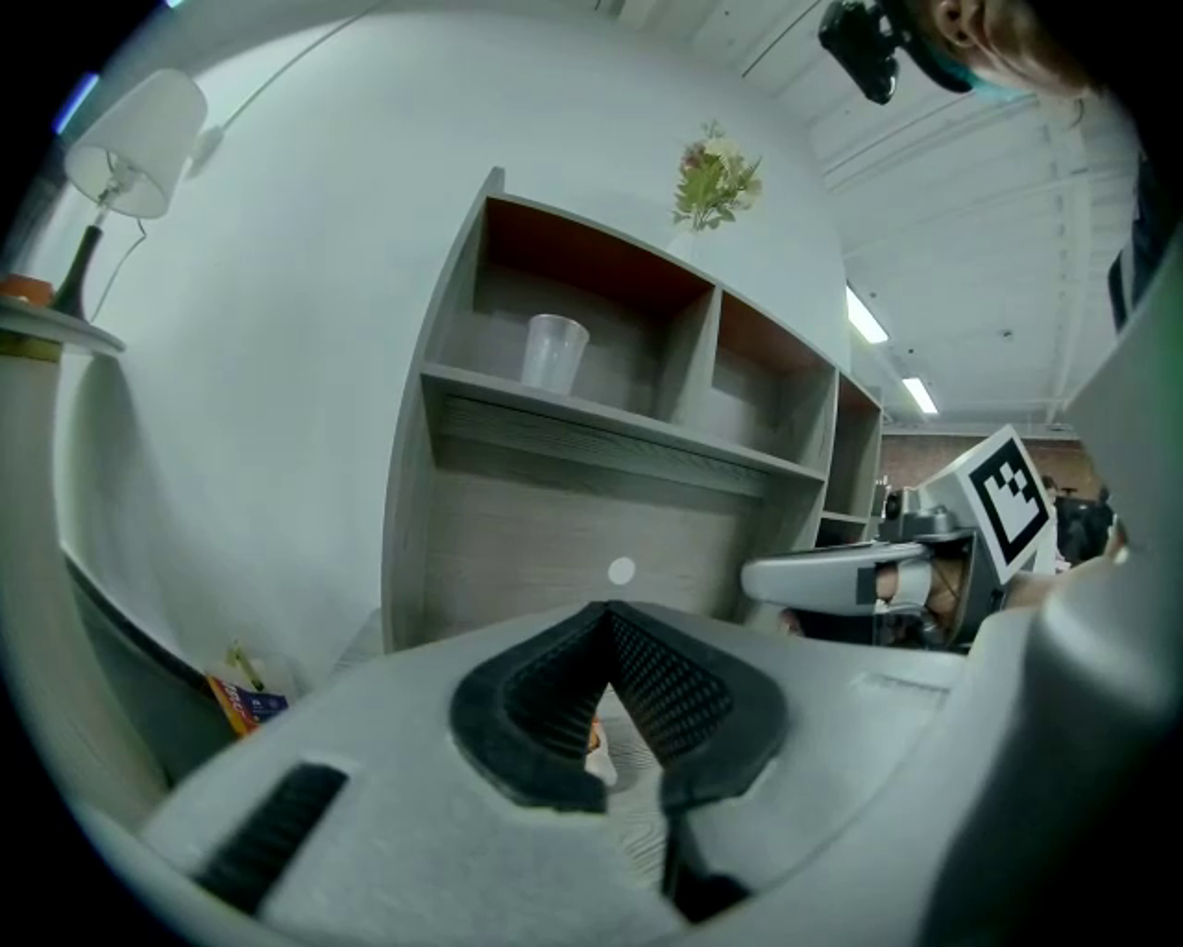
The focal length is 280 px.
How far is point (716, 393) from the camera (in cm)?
47.5
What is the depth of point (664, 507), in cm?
46.1
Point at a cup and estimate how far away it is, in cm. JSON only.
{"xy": [551, 350], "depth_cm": 26.2}
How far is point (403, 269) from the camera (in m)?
0.303
